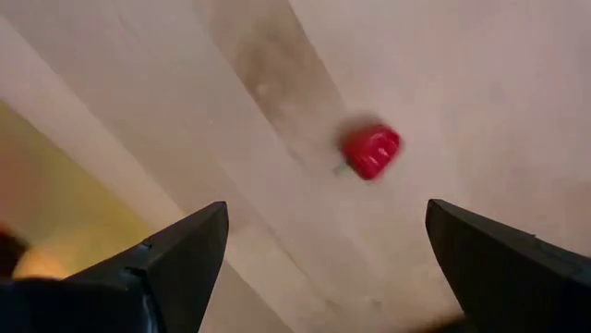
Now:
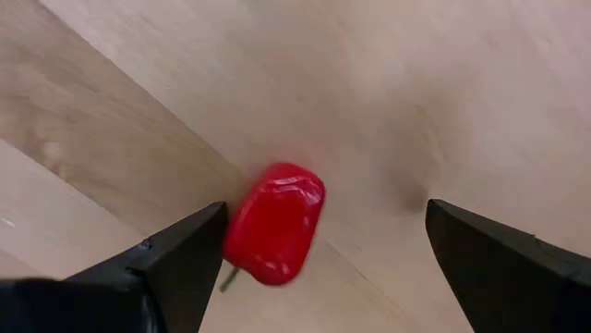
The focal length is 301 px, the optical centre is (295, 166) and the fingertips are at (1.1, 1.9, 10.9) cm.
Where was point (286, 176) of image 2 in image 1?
[381, 129]
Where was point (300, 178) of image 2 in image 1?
[387, 132]
